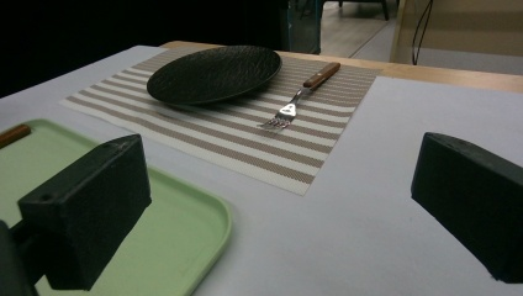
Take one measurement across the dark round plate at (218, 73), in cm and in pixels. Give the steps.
Physical size ≈ 20.1 cm
Edge pixels: (147, 86), (280, 64)
Size in the image = √((280 − 147)² + (86 − 64)²) = 135 px
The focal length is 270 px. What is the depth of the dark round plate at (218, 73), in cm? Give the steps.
Distance from the camera = focal length × physical size ÷ size in the image = 270 × 20.1 ÷ 135 = 40.2 cm
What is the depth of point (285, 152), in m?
0.28
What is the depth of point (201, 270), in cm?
17.5
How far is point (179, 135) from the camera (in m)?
0.33
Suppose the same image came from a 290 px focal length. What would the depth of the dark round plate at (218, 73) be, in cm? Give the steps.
Distance from the camera = focal length × physical size ÷ size in the image = 290 × 20.1 ÷ 135 = 43.2 cm
